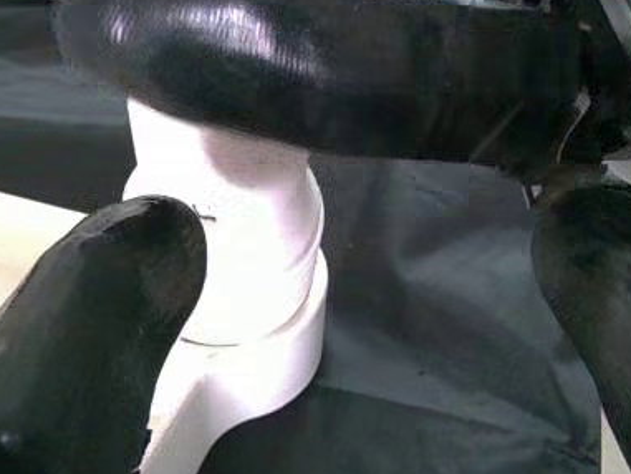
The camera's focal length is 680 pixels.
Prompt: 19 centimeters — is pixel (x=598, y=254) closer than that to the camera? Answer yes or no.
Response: yes

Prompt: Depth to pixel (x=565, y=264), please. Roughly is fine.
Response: 9 centimeters

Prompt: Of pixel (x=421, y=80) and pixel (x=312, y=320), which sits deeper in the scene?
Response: pixel (x=312, y=320)

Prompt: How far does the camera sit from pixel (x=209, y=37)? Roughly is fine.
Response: 7 centimeters

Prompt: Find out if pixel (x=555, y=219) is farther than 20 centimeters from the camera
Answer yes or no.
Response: no

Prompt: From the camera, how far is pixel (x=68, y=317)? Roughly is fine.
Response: 7 centimeters

